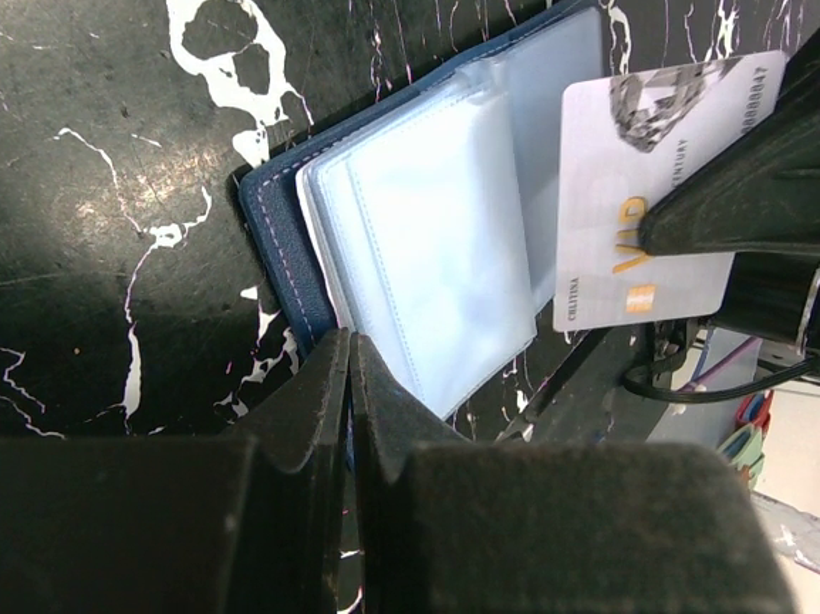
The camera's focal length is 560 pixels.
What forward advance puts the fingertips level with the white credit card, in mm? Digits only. 44
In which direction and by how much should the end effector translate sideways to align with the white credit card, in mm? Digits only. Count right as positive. +78
